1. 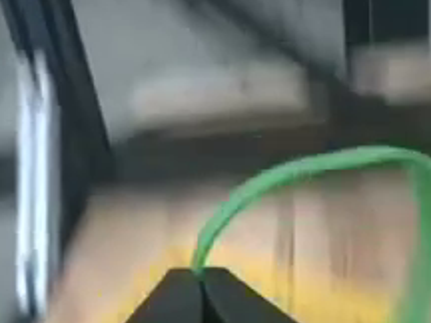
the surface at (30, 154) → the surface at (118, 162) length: 0.090 metres.
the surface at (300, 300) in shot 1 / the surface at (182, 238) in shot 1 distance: 0.139 metres.
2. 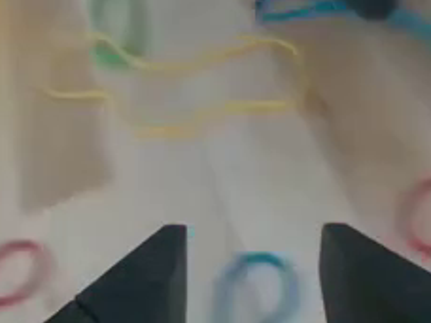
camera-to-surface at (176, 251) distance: 0.093 metres.
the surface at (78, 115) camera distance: 0.304 metres.
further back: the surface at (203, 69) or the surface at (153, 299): The surface at (203, 69).
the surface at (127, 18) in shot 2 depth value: 0.339 metres.
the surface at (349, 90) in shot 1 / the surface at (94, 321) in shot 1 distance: 0.206 metres.
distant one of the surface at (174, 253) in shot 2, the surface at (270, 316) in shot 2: The surface at (270, 316) in shot 2.
